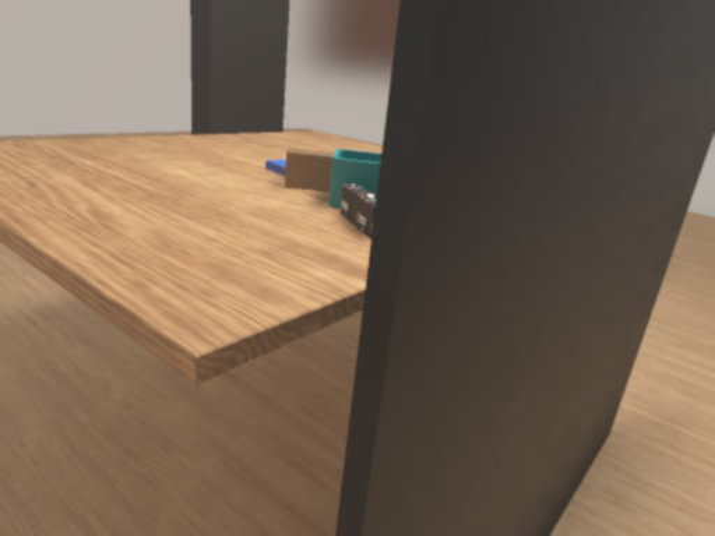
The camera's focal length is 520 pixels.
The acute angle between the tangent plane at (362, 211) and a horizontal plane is 90°.
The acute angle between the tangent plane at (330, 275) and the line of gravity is 90°.
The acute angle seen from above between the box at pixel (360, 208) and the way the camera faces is 23°.
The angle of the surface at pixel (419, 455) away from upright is 0°.
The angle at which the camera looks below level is 21°.
